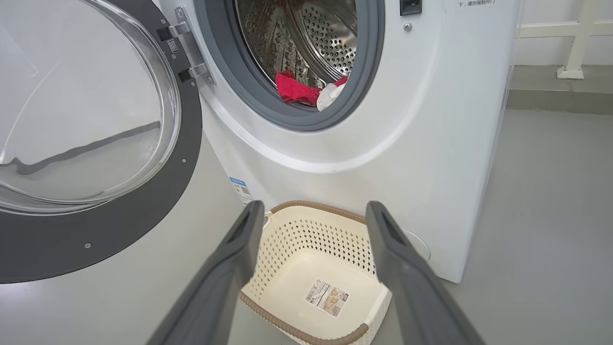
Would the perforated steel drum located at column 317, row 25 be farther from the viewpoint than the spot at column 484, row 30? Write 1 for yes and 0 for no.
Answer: 1
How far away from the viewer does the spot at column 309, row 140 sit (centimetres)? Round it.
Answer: Its depth is about 46 centimetres.
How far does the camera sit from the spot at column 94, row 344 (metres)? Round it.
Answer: 0.54 metres from the camera.
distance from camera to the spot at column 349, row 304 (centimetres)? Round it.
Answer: Its depth is about 47 centimetres.
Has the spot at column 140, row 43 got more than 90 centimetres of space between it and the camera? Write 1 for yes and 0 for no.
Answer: 0
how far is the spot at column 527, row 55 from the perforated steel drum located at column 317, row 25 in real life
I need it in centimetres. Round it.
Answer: Around 75 centimetres, point to point.
